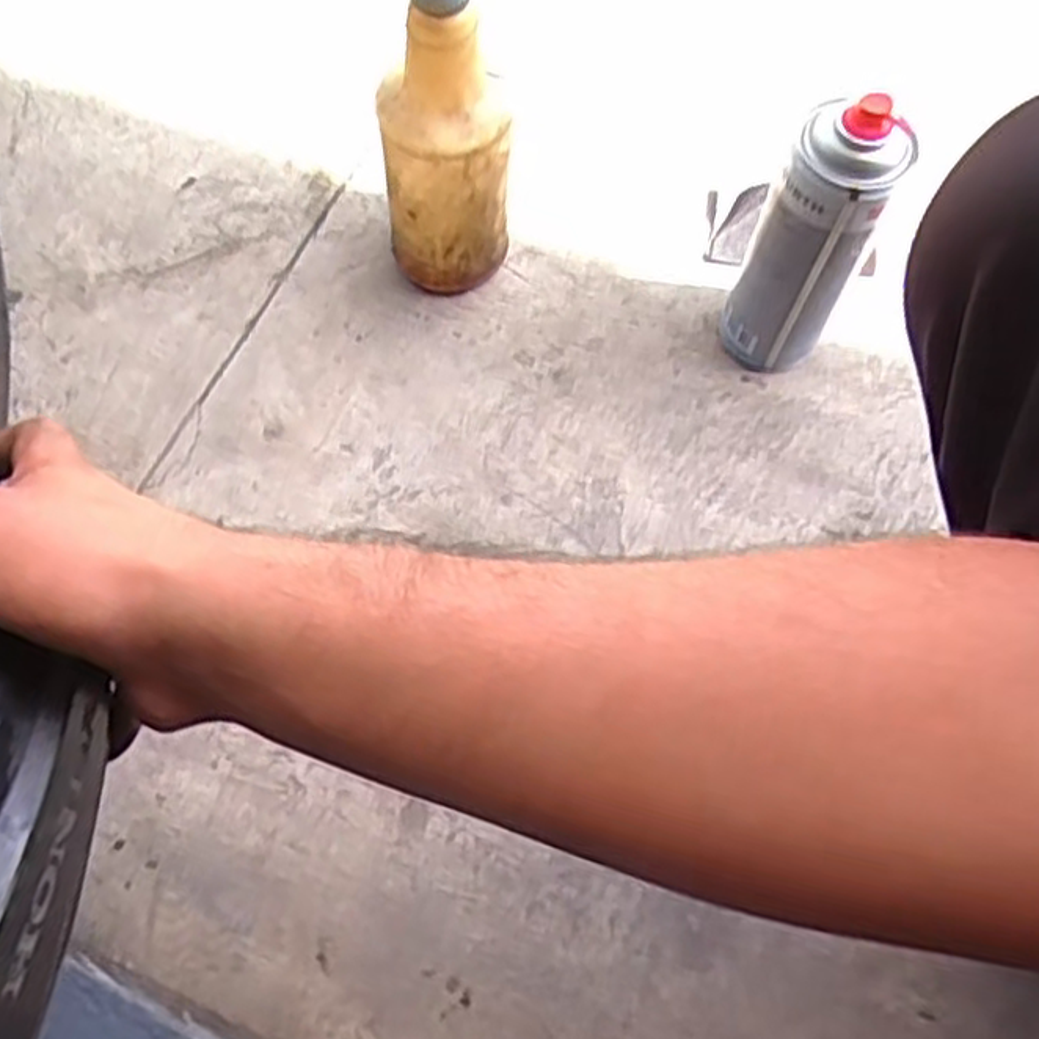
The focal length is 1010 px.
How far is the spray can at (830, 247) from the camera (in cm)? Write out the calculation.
Edge pixels: (886, 93), (740, 365)
Actual size ≈ 18.1 cm
Size in the image = √((886 − 740)² + (365 − 93)²) = 309 px
Depth = focal length × actual size ÷ size in the image = 1010 × 18.1 ÷ 309 = 59.2 cm
